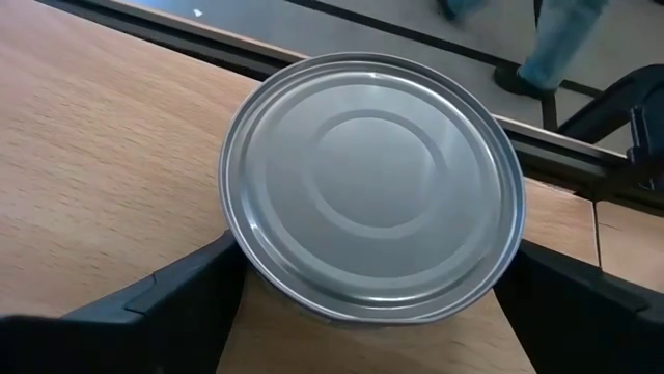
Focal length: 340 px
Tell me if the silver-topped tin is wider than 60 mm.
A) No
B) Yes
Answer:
B
